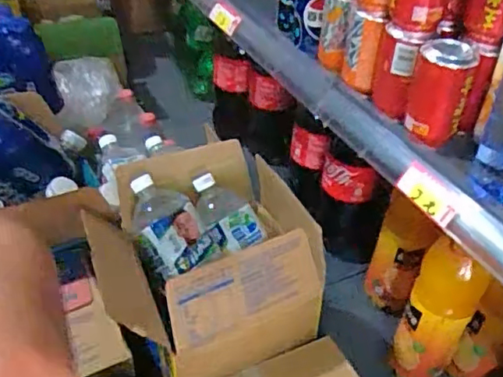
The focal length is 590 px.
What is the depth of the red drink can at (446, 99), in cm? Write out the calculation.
Edges: (456, 39), (423, 143)
Real span ≈ 12.4 cm
Apparent span = √((456 − 423)² + (143 − 39)²) = 109 px
Depth = focal length × real span ÷ apparent span = 590 × 12.4 ÷ 109 = 67.1 cm
